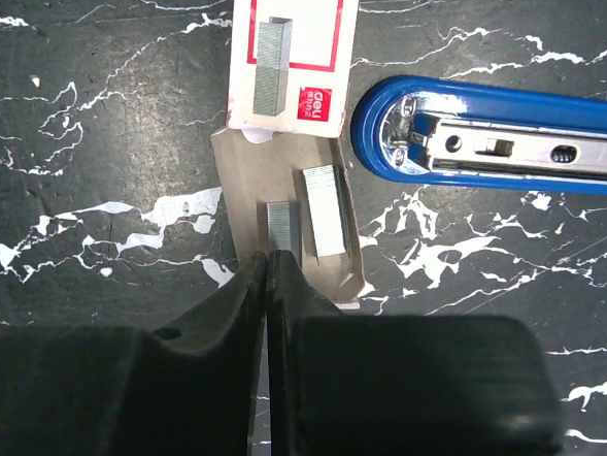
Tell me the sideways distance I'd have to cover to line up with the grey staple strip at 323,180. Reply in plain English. From here, 2.0 cm right.
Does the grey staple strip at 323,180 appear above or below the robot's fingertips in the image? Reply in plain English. The grey staple strip at 323,180 appears above the robot's fingertips in the image.
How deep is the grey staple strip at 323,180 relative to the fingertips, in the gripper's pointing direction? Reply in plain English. Approx. 1.9 cm.
